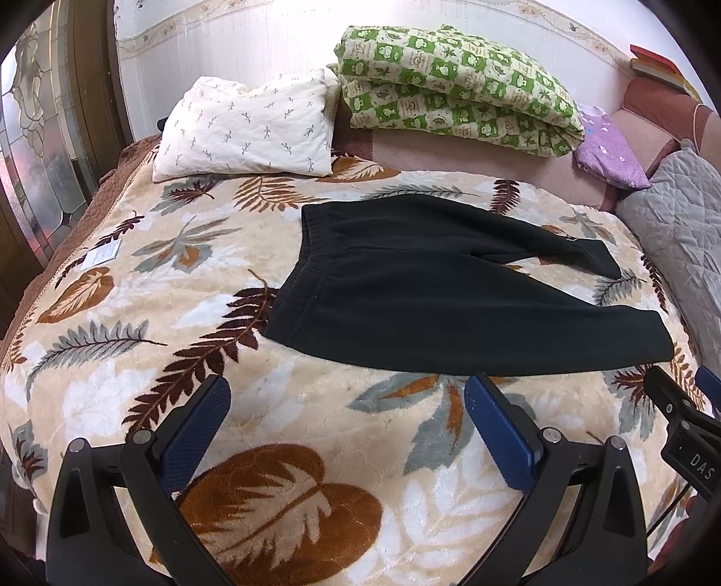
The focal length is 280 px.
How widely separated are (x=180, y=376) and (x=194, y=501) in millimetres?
108

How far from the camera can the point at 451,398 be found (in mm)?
202

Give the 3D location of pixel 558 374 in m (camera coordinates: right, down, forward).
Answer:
(0.210, 0.078, 0.207)

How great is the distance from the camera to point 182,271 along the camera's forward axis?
11.80 inches

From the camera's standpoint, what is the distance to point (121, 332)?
0.750 ft

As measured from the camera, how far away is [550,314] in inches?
9.74

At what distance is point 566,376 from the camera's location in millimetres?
204

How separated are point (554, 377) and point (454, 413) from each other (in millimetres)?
121

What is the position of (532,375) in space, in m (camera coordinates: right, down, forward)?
(0.175, 0.075, 0.209)

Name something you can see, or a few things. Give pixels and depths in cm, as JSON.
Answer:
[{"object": "folded green checkered quilt", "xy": [455, 85], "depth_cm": 34.0}, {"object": "leaf-patterned blanket", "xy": [280, 428], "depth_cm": 18.3}, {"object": "white pillow", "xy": [248, 126], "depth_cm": 42.2}]

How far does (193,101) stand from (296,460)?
0.67 m

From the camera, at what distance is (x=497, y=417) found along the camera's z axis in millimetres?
80

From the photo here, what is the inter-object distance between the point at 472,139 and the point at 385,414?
55.2cm

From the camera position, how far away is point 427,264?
0.916 feet

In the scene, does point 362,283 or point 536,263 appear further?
point 536,263

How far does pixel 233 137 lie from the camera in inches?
16.74

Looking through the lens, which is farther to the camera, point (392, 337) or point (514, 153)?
point (514, 153)

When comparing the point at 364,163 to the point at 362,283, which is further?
the point at 364,163
